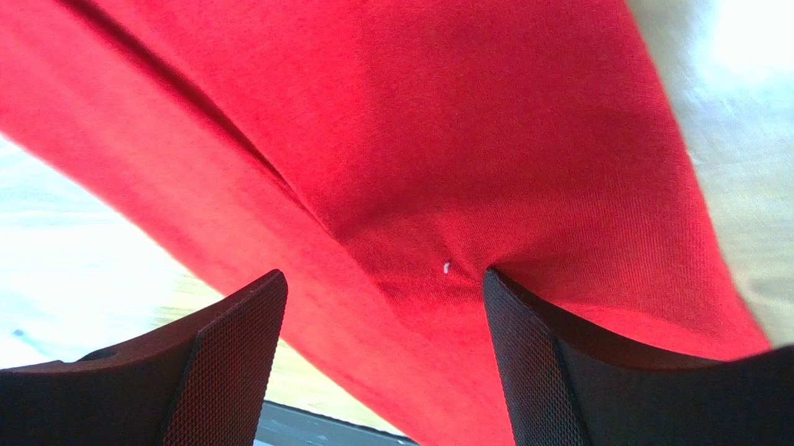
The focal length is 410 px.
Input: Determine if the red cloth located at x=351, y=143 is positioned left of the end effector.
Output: yes
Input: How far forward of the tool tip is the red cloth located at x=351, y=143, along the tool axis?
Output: 23 millimetres
